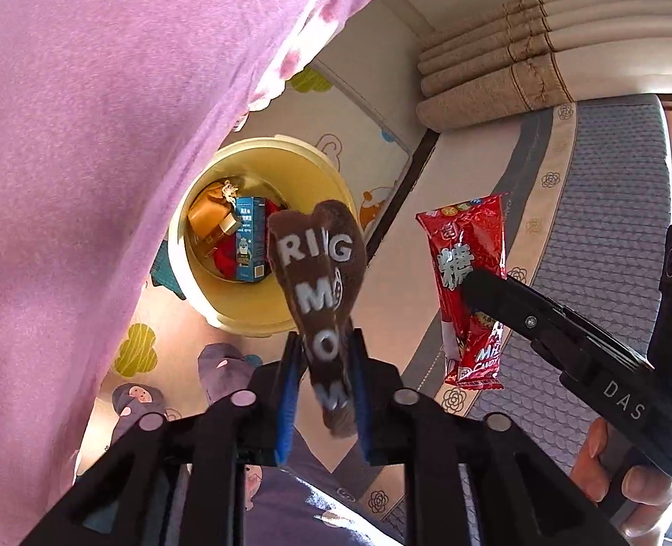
Quick one: depth of the spot at x=505, y=221 (m)? Format: JSON
Answer:
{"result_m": 0.451}
If you measured straight from the spot at x=139, y=321 to the spot at x=397, y=275 with a ruler, what would you get (m)? Format: JSON
Answer:
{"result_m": 0.591}
How far is the spot at x=585, y=232 from me, looking through this camera (m)? Format: JSON
Answer:
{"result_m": 0.326}
Is the gap between the camera and the spot at x=397, y=275 smaller than 1.4m? Format: JSON
Answer:
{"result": true}
Guess how far the spot at x=268, y=455 is from the lens. Measure in m. Format: JSON
Answer:
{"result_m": 0.065}
Would you say the spot at x=139, y=321 sits under 1m away from the camera? Format: JSON
Answer:
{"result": true}
What's the spatial distance between the spot at x=585, y=232 and the spot at x=268, y=455 (m)? Format: JSON
Answer:
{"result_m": 0.469}
